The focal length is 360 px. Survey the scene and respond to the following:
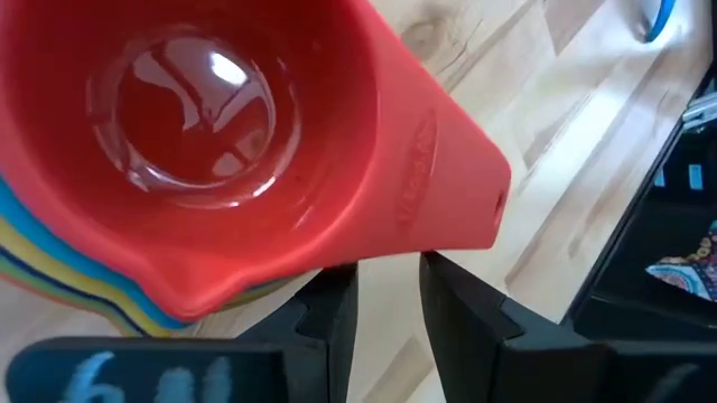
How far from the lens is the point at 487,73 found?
0.197 metres

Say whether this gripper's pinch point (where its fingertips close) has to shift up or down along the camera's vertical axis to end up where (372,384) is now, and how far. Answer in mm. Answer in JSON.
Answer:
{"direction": "down", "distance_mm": 71}

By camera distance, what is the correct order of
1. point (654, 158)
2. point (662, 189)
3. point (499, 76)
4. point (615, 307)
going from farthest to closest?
point (615, 307) > point (662, 189) > point (654, 158) > point (499, 76)

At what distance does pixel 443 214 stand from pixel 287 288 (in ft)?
0.256

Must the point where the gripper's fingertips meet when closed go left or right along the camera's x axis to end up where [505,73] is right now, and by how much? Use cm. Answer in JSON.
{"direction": "right", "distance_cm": 7.2}

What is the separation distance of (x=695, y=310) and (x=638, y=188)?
200.4 cm

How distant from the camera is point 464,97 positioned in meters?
0.189

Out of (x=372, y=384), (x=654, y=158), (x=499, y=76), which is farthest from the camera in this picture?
(x=654, y=158)

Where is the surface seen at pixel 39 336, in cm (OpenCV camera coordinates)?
(-9.1, 3.8, 10.2)

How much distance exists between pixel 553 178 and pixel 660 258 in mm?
2436

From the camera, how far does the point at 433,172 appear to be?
0.087 meters

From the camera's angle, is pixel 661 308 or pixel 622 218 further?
pixel 661 308

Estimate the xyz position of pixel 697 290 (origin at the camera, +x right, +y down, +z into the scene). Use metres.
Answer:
(1.684, 0.433, 1.797)

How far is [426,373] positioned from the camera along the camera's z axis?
20.3 cm

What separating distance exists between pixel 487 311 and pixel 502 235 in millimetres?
170

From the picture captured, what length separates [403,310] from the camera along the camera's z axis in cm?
18.5

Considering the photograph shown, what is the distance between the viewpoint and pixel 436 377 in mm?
210

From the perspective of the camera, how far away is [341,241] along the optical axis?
0.235 feet

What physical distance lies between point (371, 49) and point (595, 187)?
29.3 cm

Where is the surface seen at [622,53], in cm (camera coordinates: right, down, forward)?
(21.0, -12.1, 28.8)

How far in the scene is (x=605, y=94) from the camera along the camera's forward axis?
281 millimetres

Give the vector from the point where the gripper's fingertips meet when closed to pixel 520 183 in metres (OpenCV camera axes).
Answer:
(0.091, -0.032, 0.120)

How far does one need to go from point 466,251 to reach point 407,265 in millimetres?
46

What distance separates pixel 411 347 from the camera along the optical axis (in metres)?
0.193

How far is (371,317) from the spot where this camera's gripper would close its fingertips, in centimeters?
7.3

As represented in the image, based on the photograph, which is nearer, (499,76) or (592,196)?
(499,76)
